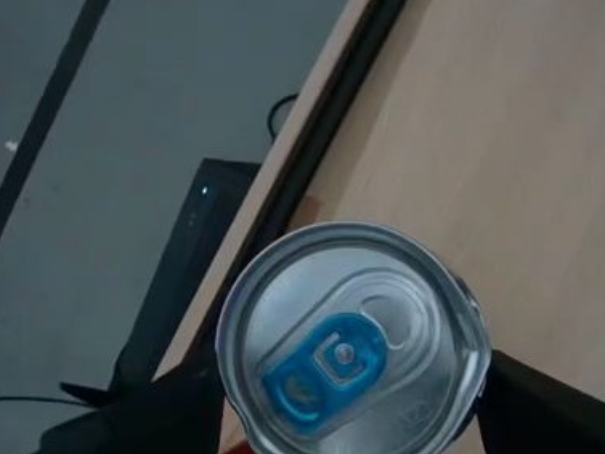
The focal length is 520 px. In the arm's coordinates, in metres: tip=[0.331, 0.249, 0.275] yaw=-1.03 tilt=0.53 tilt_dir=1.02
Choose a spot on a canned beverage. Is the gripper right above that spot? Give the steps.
Canned beverage: pixel (355, 348)
Going straight down, the gripper lands at: (351, 377)
Error right in the picture: about 0.003 m
Error up in the picture: about 0.005 m
Picture right, in the arm's axes = (cos(yaw), sin(yaw)) = (cos(-1.03), sin(-1.03)) = (0.515, -0.857)
Picture up, in the arm's axes = (-sin(yaw), cos(yaw)) = (0.857, 0.515)
Move = error right * picture right + error up * picture up = 0.003 * (0.515, -0.857) + 0.005 * (0.857, 0.515) = (0.006, 0.000) m
Target = tip + move = (0.331, 0.249) + (0.006, 0.000) = (0.337, 0.249) m
Distance to move = sqrt(0.006^2 + 0.000^2) = 0.006 m
Lined up (within 0.02 m)? 0.006 < 0.02, so yes
